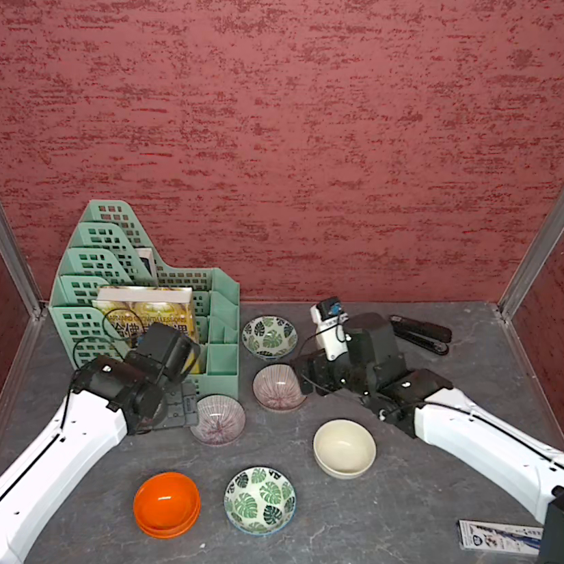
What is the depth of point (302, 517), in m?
0.90
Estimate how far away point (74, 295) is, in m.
0.93
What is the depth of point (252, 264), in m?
1.19
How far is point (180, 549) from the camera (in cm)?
85.8
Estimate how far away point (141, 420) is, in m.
0.56
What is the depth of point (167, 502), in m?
0.88
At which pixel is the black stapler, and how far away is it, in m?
(433, 338), 1.127 m
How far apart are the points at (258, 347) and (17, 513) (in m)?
0.75
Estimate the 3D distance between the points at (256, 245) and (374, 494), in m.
0.59
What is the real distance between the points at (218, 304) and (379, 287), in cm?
40.6
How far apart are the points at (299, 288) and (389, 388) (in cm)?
64.9
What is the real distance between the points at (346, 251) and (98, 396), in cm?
79.2
